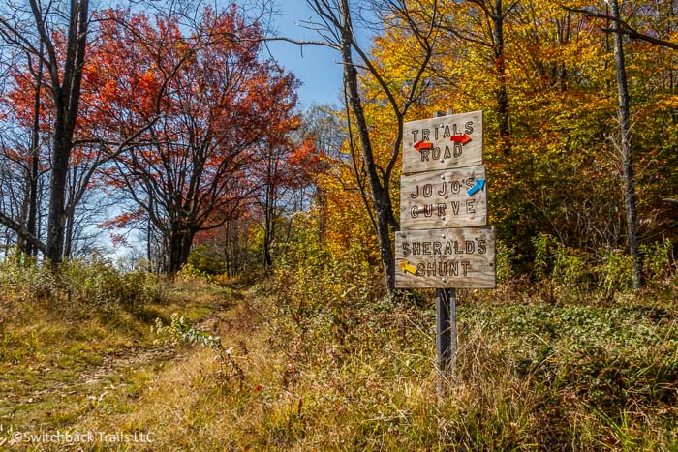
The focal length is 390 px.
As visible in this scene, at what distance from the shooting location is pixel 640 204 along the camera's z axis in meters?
9.18

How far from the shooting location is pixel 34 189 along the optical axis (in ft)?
43.0

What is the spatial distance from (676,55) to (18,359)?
15.0 meters

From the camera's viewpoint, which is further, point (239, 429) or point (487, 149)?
point (487, 149)

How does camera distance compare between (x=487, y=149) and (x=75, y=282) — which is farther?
(x=487, y=149)

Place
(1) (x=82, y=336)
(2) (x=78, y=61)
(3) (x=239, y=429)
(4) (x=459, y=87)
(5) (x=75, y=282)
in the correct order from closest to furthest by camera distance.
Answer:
(3) (x=239, y=429)
(1) (x=82, y=336)
(5) (x=75, y=282)
(2) (x=78, y=61)
(4) (x=459, y=87)

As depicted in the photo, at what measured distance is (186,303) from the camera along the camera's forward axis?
9.33 metres

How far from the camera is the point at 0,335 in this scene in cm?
486

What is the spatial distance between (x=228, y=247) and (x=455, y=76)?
22.8m

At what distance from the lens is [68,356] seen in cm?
497

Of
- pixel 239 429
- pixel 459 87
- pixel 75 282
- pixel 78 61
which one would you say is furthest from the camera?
pixel 459 87

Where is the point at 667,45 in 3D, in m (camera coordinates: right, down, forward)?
(2.21, -1.22, 2.64)

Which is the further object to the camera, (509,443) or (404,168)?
(404,168)

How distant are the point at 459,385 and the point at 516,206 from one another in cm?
797

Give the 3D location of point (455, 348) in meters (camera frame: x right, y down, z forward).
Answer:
(0.83, 0.88, 2.79)

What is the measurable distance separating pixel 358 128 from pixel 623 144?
534cm

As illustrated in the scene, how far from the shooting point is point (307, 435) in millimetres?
2615

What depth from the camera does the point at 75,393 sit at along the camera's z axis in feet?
13.1

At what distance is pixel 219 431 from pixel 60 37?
13.7 m

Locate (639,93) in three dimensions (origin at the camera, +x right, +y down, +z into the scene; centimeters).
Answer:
(805, -355, 1051)

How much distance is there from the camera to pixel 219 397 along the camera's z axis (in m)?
3.46

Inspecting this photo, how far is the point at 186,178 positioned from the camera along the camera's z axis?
15.5m

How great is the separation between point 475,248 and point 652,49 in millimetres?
11050
